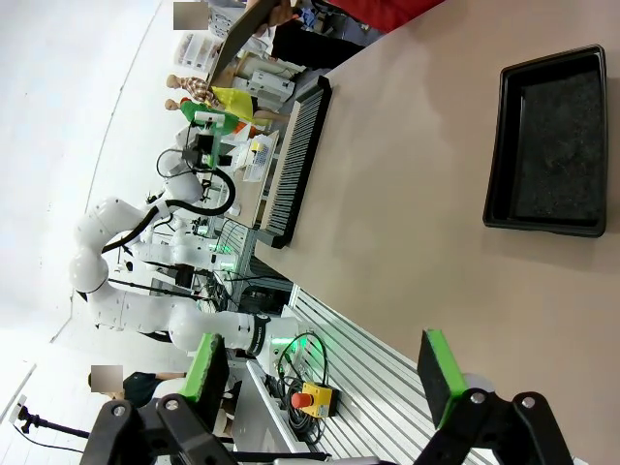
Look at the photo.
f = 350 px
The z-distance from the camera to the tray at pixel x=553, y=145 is 278mm.
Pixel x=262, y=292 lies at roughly 2462mm from the camera.
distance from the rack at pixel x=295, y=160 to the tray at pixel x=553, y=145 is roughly 744mm
